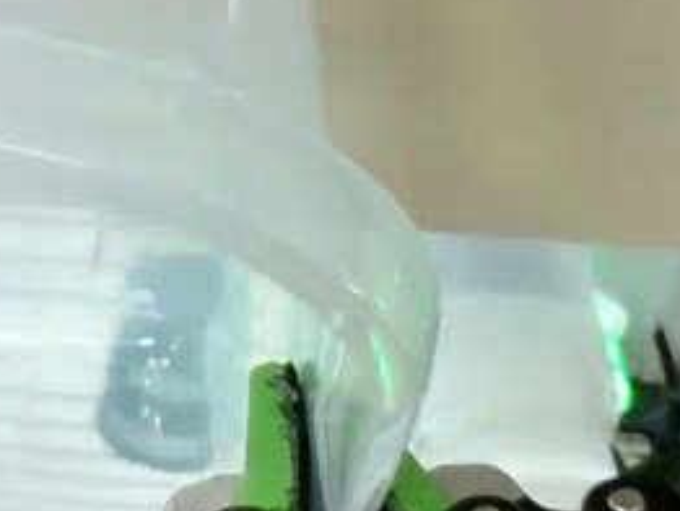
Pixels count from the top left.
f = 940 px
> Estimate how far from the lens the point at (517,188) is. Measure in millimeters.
340
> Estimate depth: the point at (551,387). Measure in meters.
0.435
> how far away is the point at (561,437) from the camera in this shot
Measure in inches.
16.0
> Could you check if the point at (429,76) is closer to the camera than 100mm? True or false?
False
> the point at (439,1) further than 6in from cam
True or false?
True
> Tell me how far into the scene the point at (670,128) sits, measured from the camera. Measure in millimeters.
326
